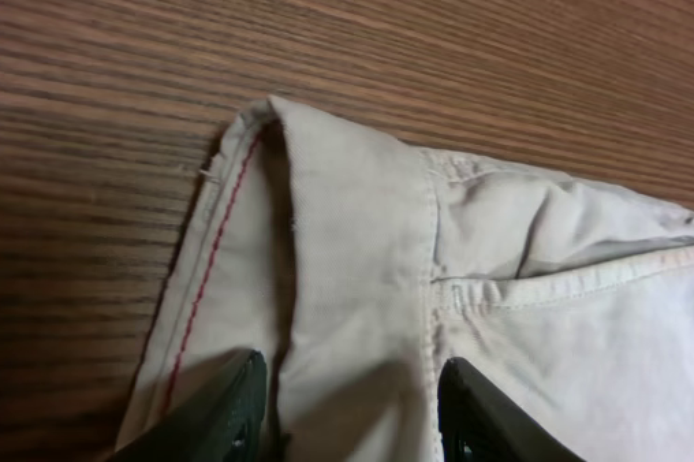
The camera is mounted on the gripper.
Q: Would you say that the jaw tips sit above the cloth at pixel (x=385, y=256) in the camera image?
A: no
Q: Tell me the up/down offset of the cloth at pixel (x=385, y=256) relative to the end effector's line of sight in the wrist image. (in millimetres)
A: 11 millimetres up
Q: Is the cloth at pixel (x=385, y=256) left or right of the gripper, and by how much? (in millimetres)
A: 9 millimetres to the right
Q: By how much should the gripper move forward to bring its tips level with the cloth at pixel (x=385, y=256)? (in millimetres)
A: 30 millimetres
